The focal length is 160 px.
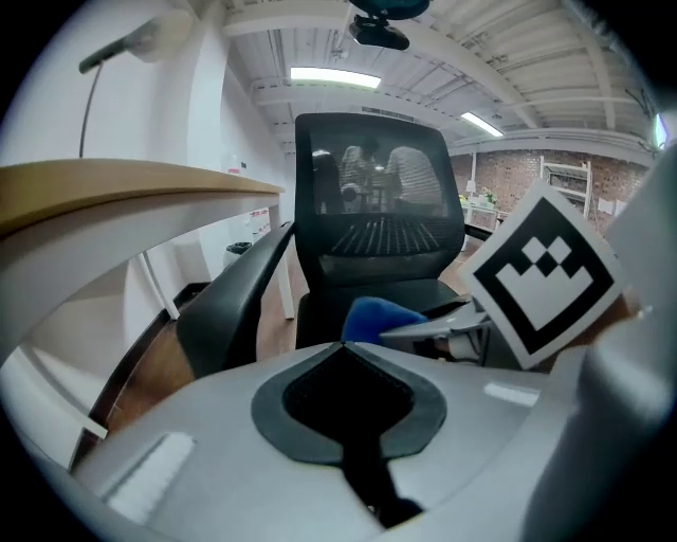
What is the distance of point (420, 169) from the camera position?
40.1cm

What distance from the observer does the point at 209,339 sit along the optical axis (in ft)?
0.231

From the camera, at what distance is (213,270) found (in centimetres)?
121.9

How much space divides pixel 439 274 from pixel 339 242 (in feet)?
1.280

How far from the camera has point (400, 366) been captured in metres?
0.070

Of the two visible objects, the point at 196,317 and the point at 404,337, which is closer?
the point at 196,317

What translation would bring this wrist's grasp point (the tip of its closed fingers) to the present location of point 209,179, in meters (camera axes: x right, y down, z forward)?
(-0.182, -0.173, 0.051)

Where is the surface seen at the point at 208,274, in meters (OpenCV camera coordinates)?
(-1.153, 0.050, 1.165)

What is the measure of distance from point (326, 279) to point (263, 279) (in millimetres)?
324

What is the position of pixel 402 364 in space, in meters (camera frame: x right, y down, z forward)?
(0.031, 0.049, 0.072)

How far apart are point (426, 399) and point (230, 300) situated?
0.120 meters

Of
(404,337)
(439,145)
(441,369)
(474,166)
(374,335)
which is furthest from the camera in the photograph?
(474,166)

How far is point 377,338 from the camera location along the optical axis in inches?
6.67

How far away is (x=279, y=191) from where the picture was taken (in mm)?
636

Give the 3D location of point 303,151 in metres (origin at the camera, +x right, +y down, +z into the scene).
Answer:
(-0.099, -0.307, 0.358)

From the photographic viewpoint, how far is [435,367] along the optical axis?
6.5 centimetres

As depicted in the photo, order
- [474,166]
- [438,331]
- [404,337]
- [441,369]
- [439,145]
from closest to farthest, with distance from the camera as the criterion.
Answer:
[441,369]
[438,331]
[404,337]
[439,145]
[474,166]

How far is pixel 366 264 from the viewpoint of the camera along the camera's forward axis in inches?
17.82

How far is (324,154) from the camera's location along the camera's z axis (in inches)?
14.45

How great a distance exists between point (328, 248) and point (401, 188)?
26.3 cm

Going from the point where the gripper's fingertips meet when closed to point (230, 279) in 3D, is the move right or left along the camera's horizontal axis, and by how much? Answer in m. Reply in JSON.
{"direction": "left", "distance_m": 0.096}

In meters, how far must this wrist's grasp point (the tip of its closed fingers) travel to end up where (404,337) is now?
0.052

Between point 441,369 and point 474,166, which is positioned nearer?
point 441,369

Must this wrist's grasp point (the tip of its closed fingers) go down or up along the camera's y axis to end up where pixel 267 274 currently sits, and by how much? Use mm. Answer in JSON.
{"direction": "up", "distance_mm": 48}

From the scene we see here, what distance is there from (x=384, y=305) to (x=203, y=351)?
17.1 cm

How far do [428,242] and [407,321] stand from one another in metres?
0.364

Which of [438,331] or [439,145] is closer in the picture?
[438,331]
